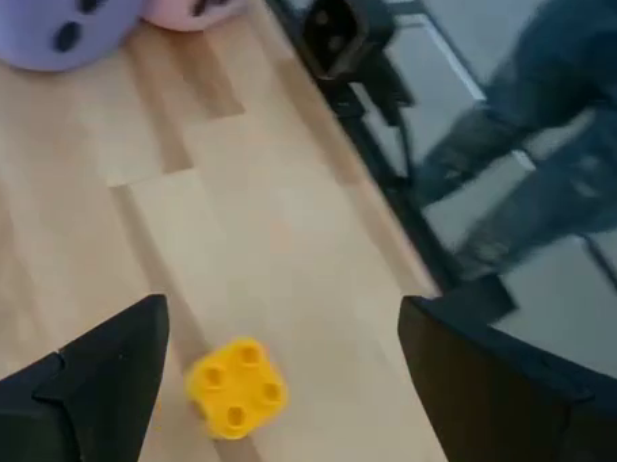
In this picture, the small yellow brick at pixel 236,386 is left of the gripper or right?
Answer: left
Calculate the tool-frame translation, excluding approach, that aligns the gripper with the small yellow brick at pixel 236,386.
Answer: left by 0.016 m; down by 0.052 m
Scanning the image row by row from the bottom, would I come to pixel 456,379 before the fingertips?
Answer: yes
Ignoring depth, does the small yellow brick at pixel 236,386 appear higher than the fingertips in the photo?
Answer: no
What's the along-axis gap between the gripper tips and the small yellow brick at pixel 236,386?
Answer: 0.039 m
